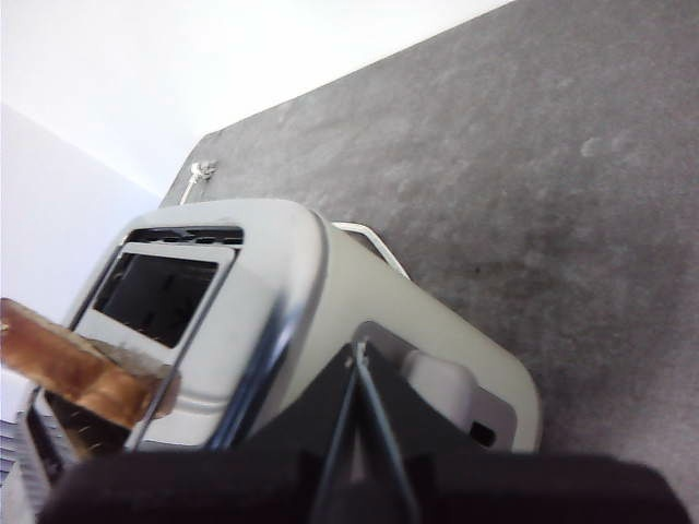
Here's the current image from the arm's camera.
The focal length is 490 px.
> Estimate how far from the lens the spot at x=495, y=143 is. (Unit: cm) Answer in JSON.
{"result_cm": 37.6}
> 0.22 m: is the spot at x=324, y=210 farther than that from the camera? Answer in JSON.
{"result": true}
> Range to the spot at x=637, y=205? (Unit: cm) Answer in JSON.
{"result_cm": 27.4}
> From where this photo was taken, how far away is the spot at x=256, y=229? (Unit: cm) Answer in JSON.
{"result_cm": 17.3}
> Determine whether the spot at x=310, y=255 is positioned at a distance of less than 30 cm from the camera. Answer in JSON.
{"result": true}
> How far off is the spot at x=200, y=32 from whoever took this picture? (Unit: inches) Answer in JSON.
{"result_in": 27.7}
